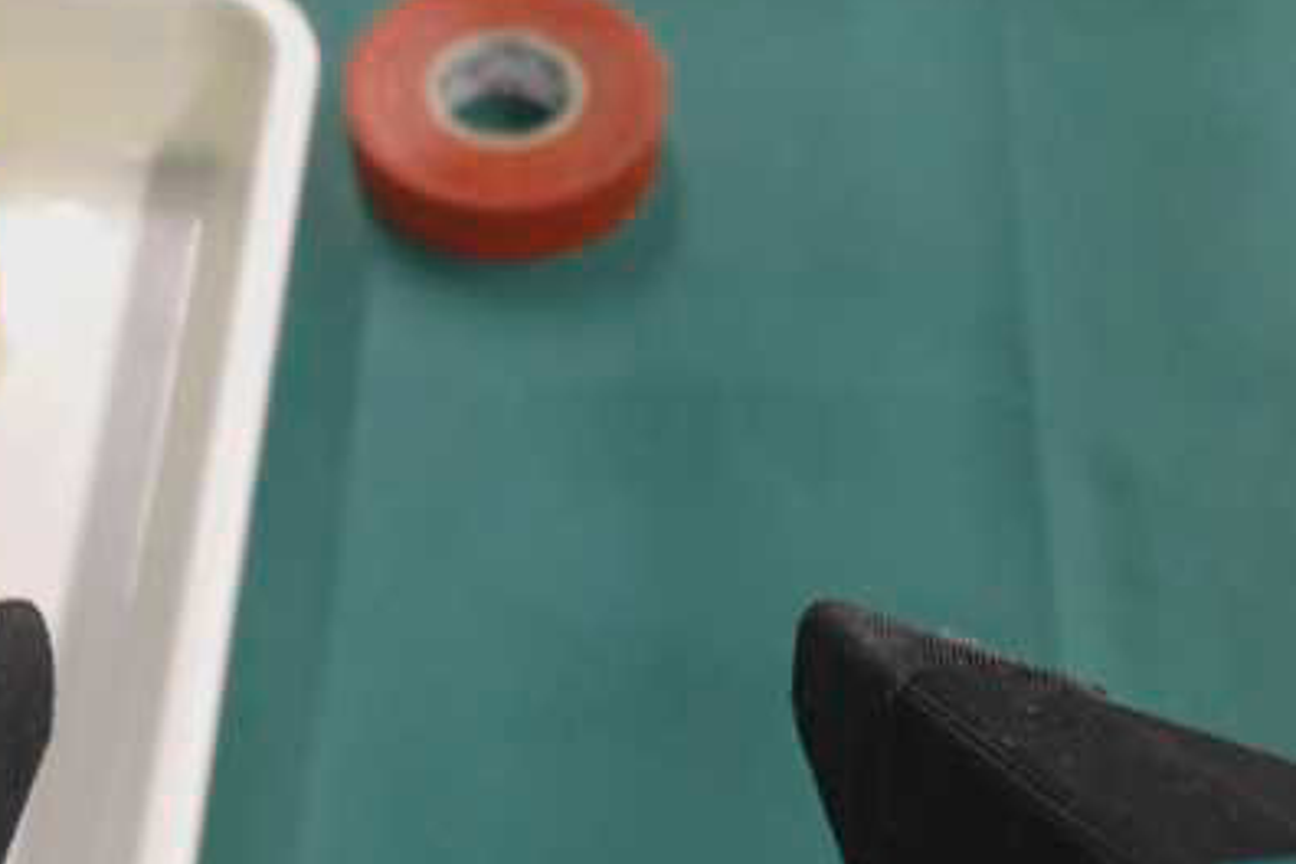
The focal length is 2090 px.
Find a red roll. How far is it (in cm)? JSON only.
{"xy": [508, 86], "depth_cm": 49.8}
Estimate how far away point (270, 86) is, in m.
0.450
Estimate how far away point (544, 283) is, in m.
0.475
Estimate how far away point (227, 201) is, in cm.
47.0
